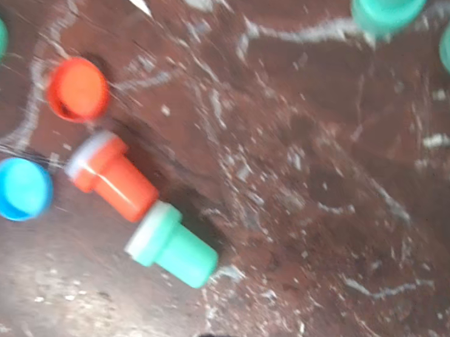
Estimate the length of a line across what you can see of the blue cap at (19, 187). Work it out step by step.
True size ≈ 2.7 cm
Opposite edges: (19, 158), (19, 220)
Size in pixels = 220 - 158 = 62 px
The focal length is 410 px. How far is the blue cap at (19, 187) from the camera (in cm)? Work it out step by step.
Depth = focal length × true size / size in pixels = 410 × 2.7 / 62 = 17.9 cm
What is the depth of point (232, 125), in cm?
18.5
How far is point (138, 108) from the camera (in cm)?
18.9
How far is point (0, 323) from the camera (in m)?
0.199
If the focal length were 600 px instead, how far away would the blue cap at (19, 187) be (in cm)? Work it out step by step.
Depth = focal length × true size / size in pixels = 600 × 2.7 / 62 = 26.1 cm
